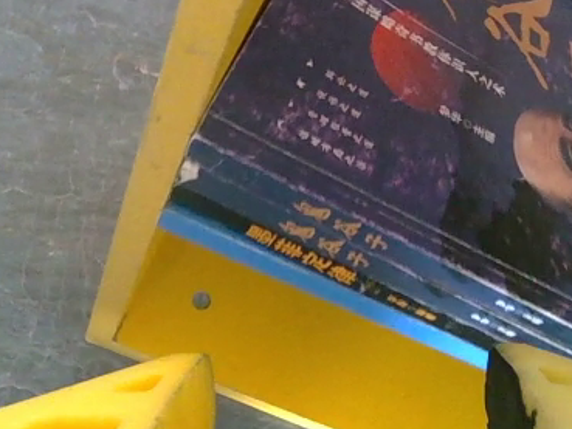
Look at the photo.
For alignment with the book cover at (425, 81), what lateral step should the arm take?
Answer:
right by 2.3 cm
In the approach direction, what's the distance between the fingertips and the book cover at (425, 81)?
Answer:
11.9 cm
